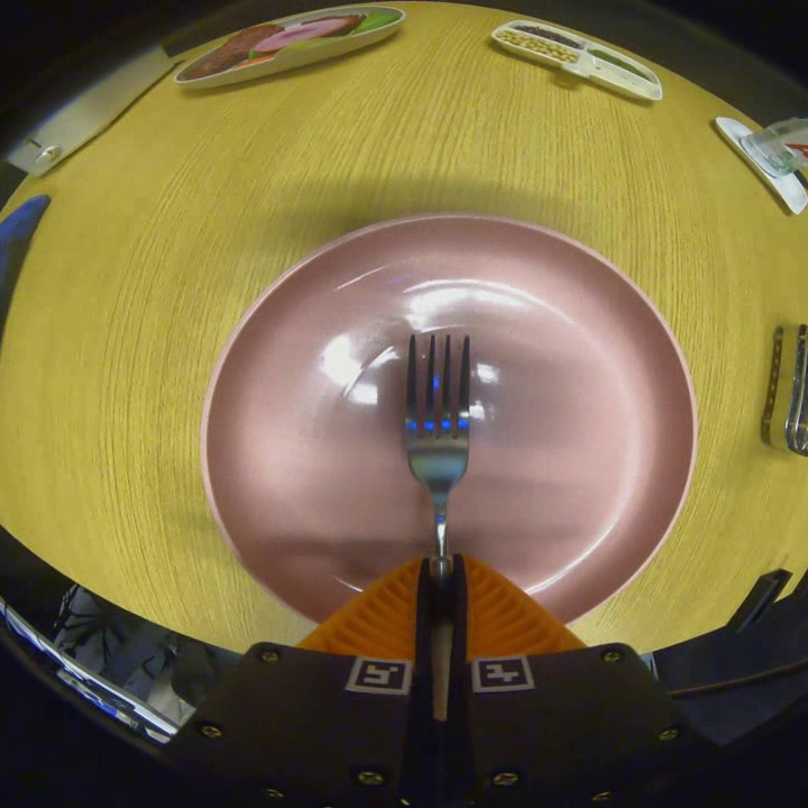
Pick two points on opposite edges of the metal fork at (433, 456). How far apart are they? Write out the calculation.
Physical span ~ 2.2 cm
Edge pixels: (408, 456), (467, 458)
Apparent span = sqrt((467 - 408)**2 + (458 - 456)**2) = 59 px
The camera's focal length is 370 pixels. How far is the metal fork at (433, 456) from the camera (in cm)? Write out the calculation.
Distance from the camera = focal length * physical span / apparent span = 370 * 2.2 / 59 = 13.8 cm
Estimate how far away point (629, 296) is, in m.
0.137
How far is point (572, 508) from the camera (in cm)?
16.6
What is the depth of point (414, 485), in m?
0.153
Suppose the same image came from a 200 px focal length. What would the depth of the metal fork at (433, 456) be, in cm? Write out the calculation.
Distance from the camera = focal length * physical span / apparent span = 200 * 2.2 / 59 = 7.5 cm
